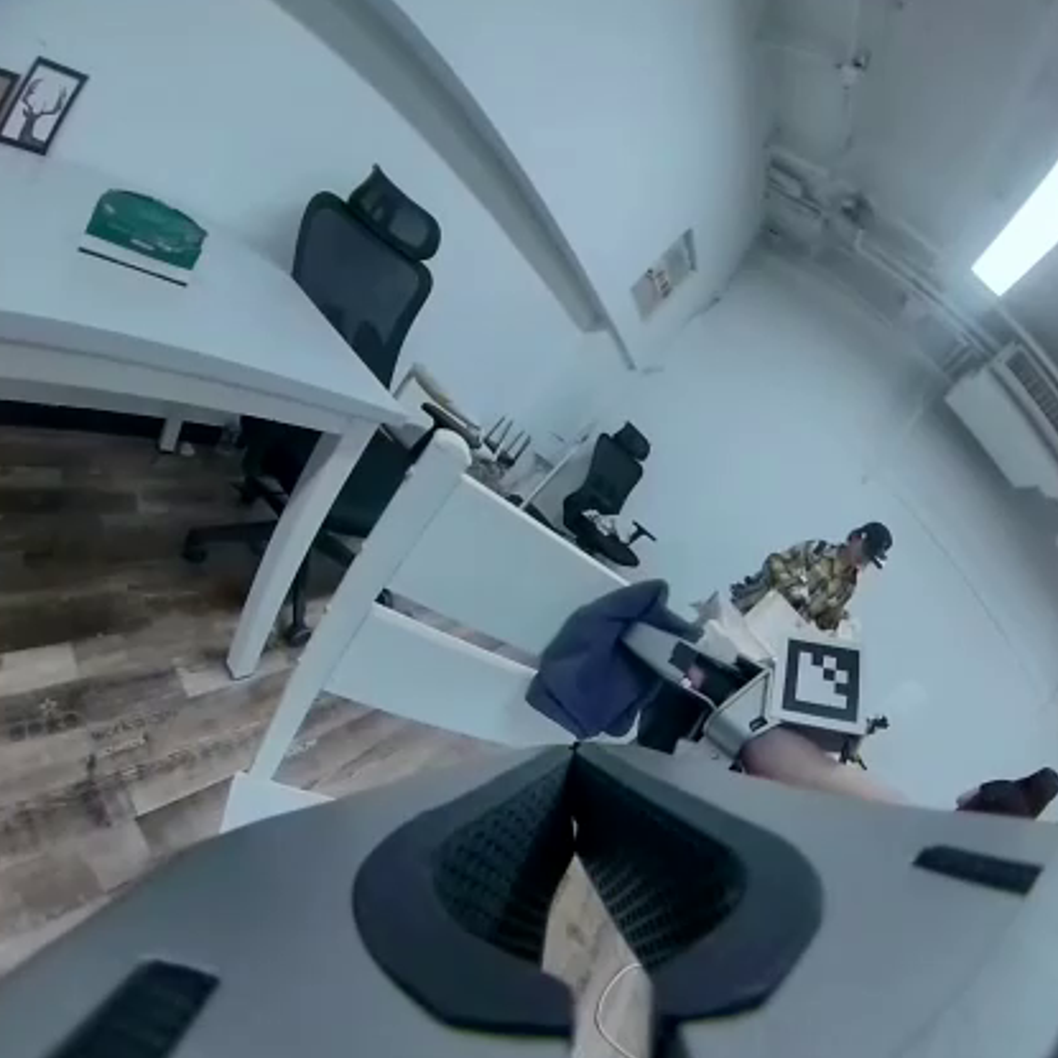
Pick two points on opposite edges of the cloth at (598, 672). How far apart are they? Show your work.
Physical span: about 15.6 cm
Edge pixels: (561, 725), (664, 582)
Span in the image = sqrt((664 - 561)^2 + (725 - 582)^2) = 176 px
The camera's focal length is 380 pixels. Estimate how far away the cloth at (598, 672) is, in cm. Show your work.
Distance = focal length * physical span / span in the image = 380 * 15.6 / 176 = 33.7 cm
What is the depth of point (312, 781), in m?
0.70
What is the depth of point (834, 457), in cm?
234.1
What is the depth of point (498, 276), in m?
1.47
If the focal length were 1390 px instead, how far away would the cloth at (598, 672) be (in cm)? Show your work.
Distance = focal length * physical span / span in the image = 1390 * 15.6 / 176 = 123.2 cm
